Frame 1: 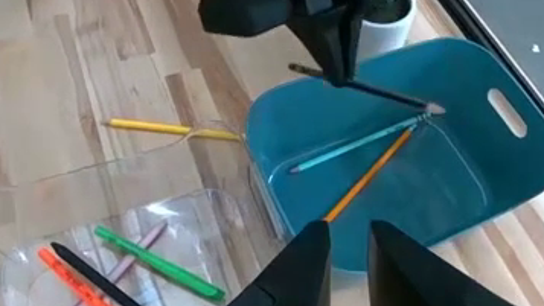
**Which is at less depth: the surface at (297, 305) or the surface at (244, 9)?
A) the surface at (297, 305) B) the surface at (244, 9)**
A

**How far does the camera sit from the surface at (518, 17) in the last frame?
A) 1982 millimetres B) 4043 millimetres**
A

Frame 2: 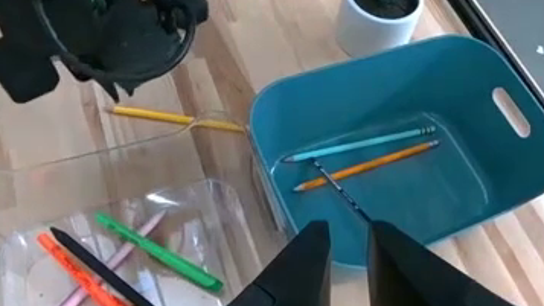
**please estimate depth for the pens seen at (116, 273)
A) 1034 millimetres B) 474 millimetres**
B

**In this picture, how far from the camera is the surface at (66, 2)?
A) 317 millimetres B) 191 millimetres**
A

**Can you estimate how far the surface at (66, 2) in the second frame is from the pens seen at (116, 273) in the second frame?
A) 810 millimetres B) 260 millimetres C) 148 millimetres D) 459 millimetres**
B

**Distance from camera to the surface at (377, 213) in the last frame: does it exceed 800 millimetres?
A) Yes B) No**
B

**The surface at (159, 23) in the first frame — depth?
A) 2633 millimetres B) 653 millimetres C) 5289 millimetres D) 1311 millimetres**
B

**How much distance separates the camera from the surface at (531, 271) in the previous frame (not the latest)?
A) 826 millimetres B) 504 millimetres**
B

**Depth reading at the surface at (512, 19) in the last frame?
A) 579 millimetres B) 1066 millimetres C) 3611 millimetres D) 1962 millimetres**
D

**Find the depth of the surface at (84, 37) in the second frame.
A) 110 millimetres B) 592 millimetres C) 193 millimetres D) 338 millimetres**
D

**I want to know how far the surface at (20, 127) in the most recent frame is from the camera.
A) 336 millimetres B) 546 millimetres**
B

